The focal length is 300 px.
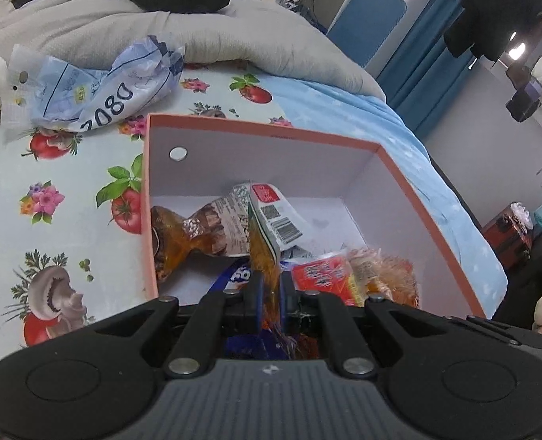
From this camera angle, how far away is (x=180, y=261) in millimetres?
256

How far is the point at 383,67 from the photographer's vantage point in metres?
2.020

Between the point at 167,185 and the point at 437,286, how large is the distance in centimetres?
33.5

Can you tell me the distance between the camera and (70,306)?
0.728 feet

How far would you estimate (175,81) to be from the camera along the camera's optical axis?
41.4 centimetres

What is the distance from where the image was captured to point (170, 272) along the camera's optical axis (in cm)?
25.3

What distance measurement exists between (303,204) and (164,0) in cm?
55.6

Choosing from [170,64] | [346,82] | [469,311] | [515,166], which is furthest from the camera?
[515,166]

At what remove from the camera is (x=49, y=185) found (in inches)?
10.84

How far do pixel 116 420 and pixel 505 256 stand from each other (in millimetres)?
1741

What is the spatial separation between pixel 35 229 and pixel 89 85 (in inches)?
9.43

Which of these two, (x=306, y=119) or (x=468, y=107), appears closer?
(x=306, y=119)

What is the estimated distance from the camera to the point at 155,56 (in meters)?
0.356

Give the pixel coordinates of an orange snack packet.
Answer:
(262, 253)

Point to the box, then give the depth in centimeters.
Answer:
(419, 208), 32.7 centimeters

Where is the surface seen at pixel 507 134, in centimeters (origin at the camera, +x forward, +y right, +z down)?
(145.2, 160.0, -55.7)

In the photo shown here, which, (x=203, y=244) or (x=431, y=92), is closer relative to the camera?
(x=203, y=244)

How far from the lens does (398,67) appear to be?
1.934 m

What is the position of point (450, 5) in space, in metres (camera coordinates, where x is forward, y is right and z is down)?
(1.386, 1.294, -1.523)
